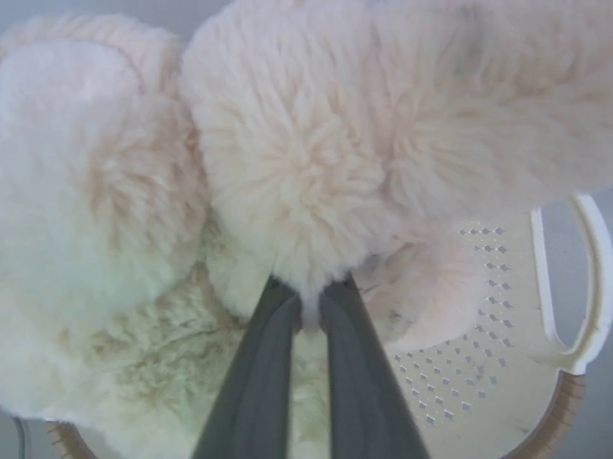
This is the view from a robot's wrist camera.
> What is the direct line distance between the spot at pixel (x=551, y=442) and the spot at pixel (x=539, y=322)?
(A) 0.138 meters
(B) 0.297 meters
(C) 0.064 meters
(C)
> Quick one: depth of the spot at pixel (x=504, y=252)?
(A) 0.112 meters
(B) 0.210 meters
(B)
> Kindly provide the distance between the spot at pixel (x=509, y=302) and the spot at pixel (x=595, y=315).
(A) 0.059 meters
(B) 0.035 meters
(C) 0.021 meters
(A)
